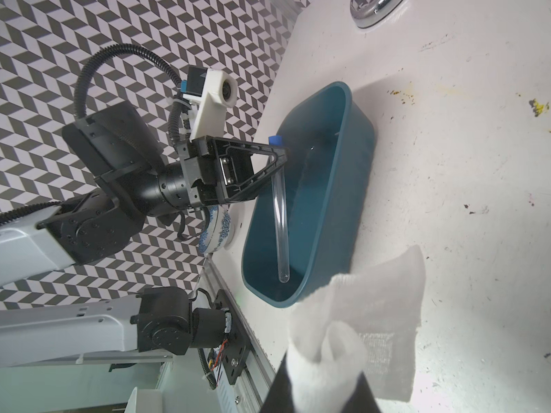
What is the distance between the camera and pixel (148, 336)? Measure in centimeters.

Around 34 centimeters

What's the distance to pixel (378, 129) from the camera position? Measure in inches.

Around 10 inches

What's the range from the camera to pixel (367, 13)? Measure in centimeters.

Around 35 centimeters

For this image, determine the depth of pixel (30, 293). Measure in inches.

Around 21 inches

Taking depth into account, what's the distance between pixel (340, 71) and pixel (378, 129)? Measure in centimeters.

Around 17 centimeters

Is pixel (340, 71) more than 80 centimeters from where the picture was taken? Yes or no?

No

